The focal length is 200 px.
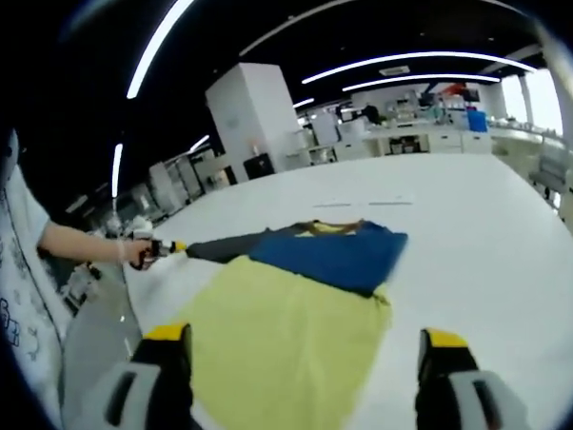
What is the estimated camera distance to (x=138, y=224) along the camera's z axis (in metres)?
0.496

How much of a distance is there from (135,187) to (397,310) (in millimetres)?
6539

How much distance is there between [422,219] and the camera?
0.341 metres

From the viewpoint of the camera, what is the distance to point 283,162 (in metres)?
2.985

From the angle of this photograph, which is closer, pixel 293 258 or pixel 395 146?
pixel 293 258

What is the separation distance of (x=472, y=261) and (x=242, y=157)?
130.77 inches

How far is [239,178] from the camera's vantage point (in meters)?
3.431

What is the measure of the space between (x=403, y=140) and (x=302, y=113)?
3147mm

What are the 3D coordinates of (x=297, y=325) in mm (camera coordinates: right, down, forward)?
(13, 147, 237)

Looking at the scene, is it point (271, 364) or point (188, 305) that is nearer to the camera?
point (271, 364)

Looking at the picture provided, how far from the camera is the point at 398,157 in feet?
2.719

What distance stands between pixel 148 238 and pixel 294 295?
0.488 m

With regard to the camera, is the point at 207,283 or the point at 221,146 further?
the point at 221,146

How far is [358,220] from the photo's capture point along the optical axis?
0.440 metres

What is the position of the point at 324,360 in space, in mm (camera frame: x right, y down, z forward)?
(40, 162, 178)

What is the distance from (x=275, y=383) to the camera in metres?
0.168

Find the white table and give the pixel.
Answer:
(483, 239)

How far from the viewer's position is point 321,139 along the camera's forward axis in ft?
8.158
